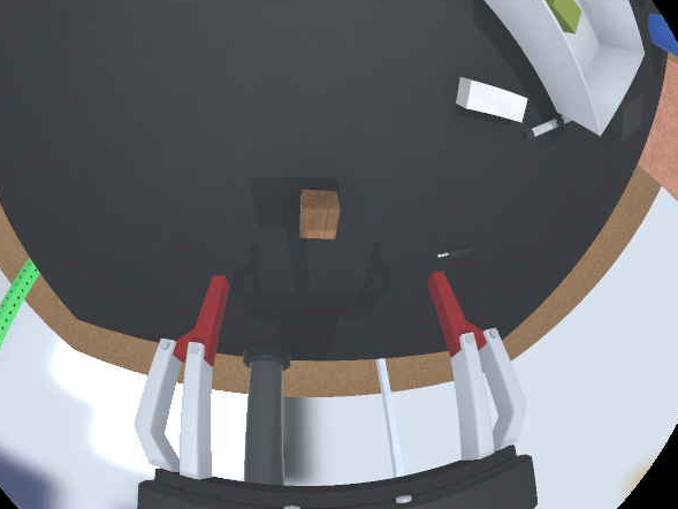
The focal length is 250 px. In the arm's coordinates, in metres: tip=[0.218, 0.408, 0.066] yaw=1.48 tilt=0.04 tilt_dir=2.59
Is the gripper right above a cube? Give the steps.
Cube: at (319, 214)
Where the gripper would land: (320, 178)
Offset right in the picture ≈ -0.002 m
Offset up in the picture ≈ -0.015 m
Picture right, in the arm's axes = (cos(yaw), sin(yaw)) = (cos(1.48), sin(1.48)) = (0.091, 0.996)
Picture up, in the arm's axes = (-sin(yaw), cos(yaw)) = (-0.996, 0.091)
Move = offset right · picture right + offset up · picture up = -0.002 · (0.091, 0.996) + (-0.015) · (-0.996, 0.091) = (0.015, -0.003) m
Target = tip + move = (0.218, 0.408) + (0.015, -0.003) = (0.233, 0.405) m
Distance to move = √(0.015² + (-0.003)²) = 0.015 m
Lined up (within 0.02 m)? 0.015 < 0.02, so yes
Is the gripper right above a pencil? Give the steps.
Pencil: at (545, 127)
Where the gripper would land: (320, 178)
Offset right in the picture ≈ 0.217 m
Offset up in the picture ≈ 0.076 m
Picture right, in the arm's axes = (cos(yaw), sin(yaw)) = (cos(1.48), sin(1.48)) = (0.091, 0.996)
Picture up, in the arm's axes = (-sin(yaw), cos(yaw)) = (-0.996, 0.091)
Move = offset right · picture right + offset up · picture up = 0.217 · (0.091, 0.996) + 0.076 · (-0.996, 0.091) = (-0.056, 0.223) m
Target = tip + move = (0.218, 0.408) + (-0.056, 0.223) = (0.162, 0.631) m
Distance to move = √((-0.056)² + 0.223²) = 0.230 m
Lined up (within 0.02 m)? 0.230 ≥ 0.02, so no
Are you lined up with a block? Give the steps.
Block: at (490, 99)
Where the gripper would land: (320, 178)
Offset right in the picture ≈ 0.130 m
Offset up in the picture ≈ 0.085 m
Picture right, in the arm's axes = (cos(yaw), sin(yaw)) = (cos(1.48), sin(1.48)) = (0.091, 0.996)
Picture up, in the arm's axes = (-sin(yaw), cos(yaw)) = (-0.996, 0.091)
Move = offset right · picture right + offset up · picture up = 0.130 · (0.091, 0.996) + 0.085 · (-0.996, 0.091) = (-0.073, 0.137) m
Target = tip + move = (0.218, 0.408) + (-0.073, 0.137) = (0.145, 0.545) m
Distance to move = √((-0.073)² + 0.137²) = 0.155 m
Lined up (within 0.02 m)? 0.155 ≥ 0.02, so no
